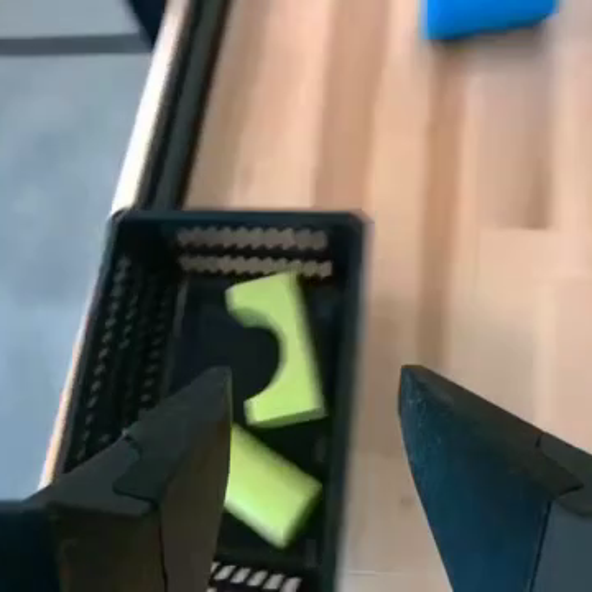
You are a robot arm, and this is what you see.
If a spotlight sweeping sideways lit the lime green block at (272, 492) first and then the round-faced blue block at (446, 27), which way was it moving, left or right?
right
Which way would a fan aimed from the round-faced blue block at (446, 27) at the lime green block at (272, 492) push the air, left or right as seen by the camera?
left
